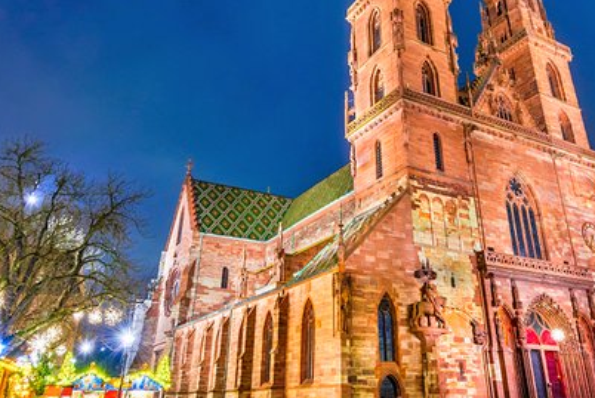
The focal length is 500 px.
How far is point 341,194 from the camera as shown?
110ft

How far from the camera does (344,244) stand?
66.1 ft

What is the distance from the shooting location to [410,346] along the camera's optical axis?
19.9 meters

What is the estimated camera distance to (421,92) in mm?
25588

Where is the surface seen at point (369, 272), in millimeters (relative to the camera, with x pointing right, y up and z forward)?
(2931, -2857, 20037)

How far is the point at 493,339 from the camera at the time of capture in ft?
70.0

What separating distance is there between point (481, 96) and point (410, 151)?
7343mm

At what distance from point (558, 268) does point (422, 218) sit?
26.5ft

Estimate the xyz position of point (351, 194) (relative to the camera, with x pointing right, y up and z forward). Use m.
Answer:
(3.25, 0.34, 28.95)

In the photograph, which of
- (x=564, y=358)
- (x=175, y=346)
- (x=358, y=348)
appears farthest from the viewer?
(x=175, y=346)

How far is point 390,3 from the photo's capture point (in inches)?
1122

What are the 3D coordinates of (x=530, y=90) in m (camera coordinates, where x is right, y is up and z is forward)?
(15.41, 7.11, 31.12)

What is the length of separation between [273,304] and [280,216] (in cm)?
1992

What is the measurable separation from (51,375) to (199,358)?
38.9 feet

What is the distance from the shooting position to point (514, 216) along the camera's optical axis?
26.1 m

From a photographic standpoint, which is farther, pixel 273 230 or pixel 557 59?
pixel 273 230

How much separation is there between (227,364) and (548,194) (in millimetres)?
20192

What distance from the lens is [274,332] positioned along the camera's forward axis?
75.0 ft

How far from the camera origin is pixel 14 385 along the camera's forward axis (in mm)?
19770

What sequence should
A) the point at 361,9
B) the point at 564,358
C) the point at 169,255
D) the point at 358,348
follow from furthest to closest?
the point at 169,255 → the point at 361,9 → the point at 564,358 → the point at 358,348

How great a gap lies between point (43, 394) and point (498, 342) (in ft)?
58.5

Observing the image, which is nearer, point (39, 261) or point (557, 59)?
point (39, 261)

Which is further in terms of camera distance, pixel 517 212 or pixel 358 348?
pixel 517 212
